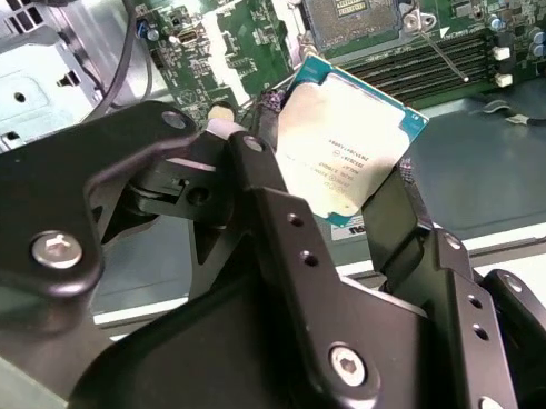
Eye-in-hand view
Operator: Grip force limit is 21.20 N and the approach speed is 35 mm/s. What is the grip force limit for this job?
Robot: The grip force limit is 21.20 N.
Operator: What's the camera's distance to the cpu located at (348, 149)?
Robot: ~14.7 cm
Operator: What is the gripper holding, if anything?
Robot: The gripper is holding a computer processor with a silver metal lid.
Operator: Taking depth into account, what's the distance between the surface at (45, 139) and the cpu located at (348, 149)?
Robot: ~9.4 cm
Operator: Camera-to-surface at (167, 281) range?
Robot: ~26.0 cm
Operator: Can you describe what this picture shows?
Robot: A black robotic gripper holds a processor above an open computer chassis with green circuit boards inside.
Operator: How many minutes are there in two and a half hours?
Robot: There are 150 minutes in two and a half hours.
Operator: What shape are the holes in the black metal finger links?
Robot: Round
Operator: Would you say the spot located at (450, 63) lies more than 20 cm from where the camera is?
Robot: Yes
